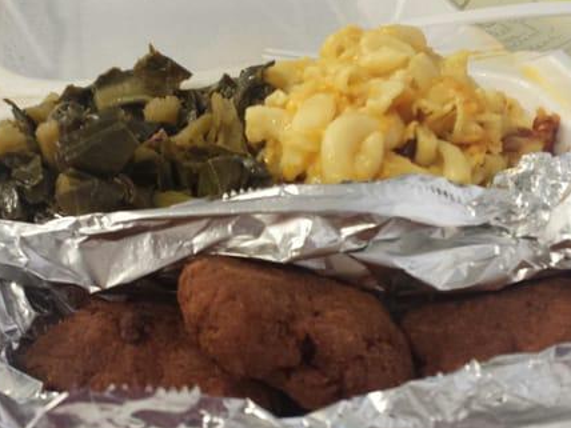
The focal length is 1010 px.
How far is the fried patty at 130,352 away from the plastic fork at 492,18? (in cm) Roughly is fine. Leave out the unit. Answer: 22
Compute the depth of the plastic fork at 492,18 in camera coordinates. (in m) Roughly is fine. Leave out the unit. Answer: 0.39
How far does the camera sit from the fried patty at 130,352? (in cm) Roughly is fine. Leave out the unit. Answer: 26
